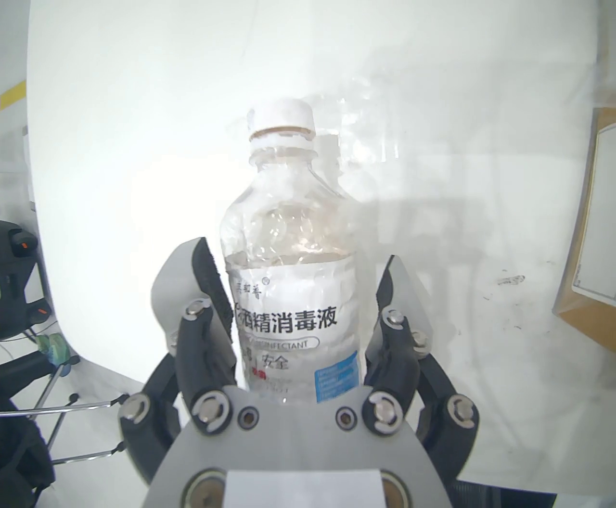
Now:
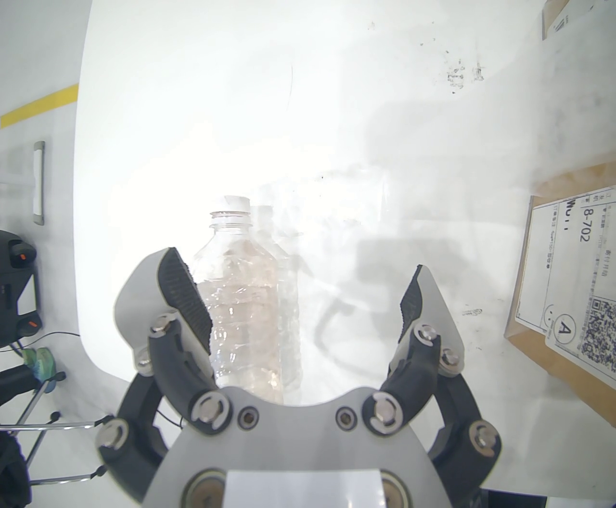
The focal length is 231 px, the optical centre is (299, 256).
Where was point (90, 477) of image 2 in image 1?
[111, 453]
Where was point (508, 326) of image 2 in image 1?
[560, 298]
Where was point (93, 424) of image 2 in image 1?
[110, 403]
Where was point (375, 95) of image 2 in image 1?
out of view
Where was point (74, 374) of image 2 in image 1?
[88, 357]
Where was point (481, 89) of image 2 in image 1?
out of view
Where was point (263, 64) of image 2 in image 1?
out of view
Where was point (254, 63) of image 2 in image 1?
out of view
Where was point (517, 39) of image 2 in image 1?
out of view
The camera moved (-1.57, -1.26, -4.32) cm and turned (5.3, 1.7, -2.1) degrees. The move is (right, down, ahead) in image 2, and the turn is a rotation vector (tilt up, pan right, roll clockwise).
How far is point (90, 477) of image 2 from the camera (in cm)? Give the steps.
Match in image 1: (111, 453)
Lens distortion: too large to triangulate
Estimated depth ≈ 129.7 cm
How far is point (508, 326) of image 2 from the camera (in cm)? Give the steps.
Match in image 1: (560, 298)
Lens distortion: too large to triangulate
Estimated depth ≈ 15.5 cm
